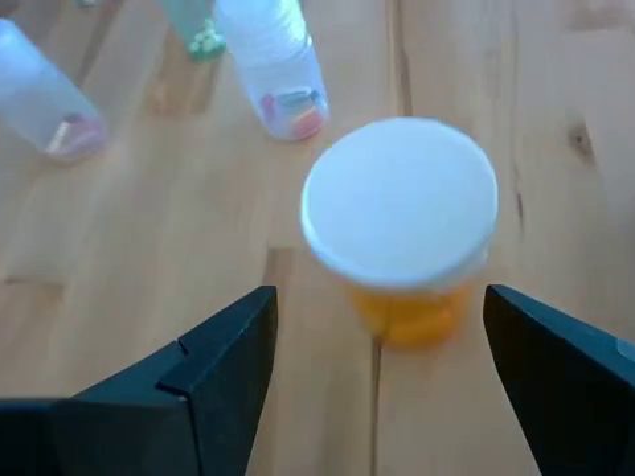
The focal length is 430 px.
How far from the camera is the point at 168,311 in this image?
174 mm

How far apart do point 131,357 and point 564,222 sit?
17.0 centimetres

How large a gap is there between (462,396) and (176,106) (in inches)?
7.92

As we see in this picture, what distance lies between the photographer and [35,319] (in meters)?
0.19

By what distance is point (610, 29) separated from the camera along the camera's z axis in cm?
19.8

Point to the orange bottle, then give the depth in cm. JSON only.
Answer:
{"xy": [401, 238], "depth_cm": 11.1}

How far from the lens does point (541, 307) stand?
89 millimetres

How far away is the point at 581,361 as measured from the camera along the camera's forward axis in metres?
0.07

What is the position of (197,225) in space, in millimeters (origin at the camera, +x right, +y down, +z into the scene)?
(-52, -5, 193)

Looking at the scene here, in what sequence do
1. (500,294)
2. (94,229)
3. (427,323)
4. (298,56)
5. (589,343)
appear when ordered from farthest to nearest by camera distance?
(94,229), (298,56), (427,323), (500,294), (589,343)

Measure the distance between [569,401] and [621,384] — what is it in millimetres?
14

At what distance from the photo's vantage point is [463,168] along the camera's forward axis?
0.386 feet

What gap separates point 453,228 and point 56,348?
161 mm

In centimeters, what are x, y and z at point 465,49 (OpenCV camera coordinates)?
(7.5, -9.5, 21.2)

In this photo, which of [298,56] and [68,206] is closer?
[298,56]

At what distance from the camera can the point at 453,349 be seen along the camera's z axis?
141 millimetres

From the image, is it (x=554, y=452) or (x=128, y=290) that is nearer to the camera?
(x=554, y=452)

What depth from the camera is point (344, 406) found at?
5.52 inches
